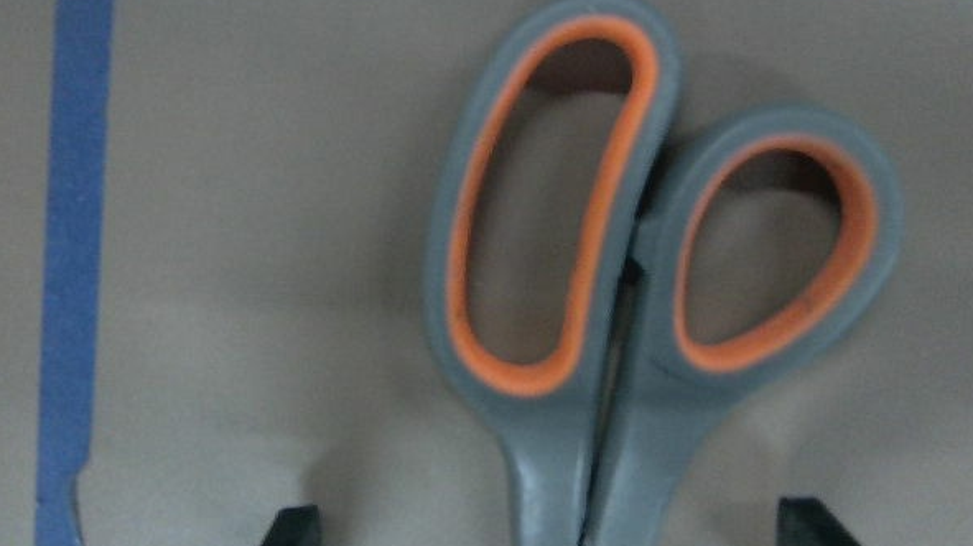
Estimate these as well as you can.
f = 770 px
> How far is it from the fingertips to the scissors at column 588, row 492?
I'd put it at 2.6 cm.
